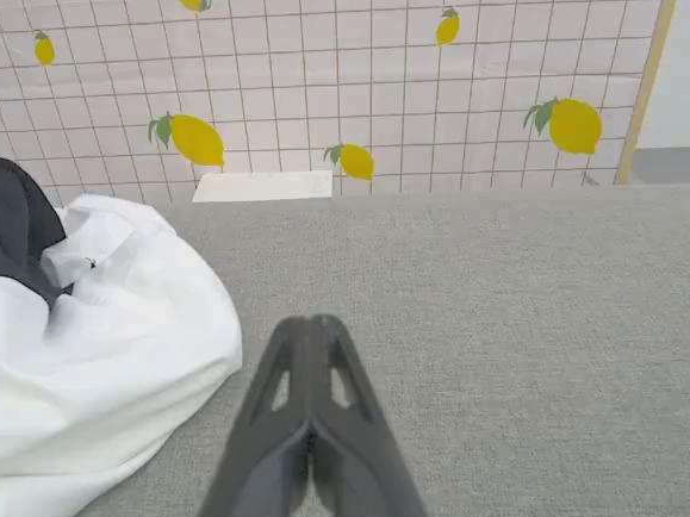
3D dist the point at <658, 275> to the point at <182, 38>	0.739 m.
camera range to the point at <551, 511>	0.225 m.
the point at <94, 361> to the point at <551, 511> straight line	0.184 m.
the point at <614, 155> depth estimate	0.975 m.
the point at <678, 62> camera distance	1.081 m.
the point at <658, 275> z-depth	0.346 m.
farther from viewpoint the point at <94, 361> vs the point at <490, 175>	The point at <490, 175>.
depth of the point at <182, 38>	0.857 m.
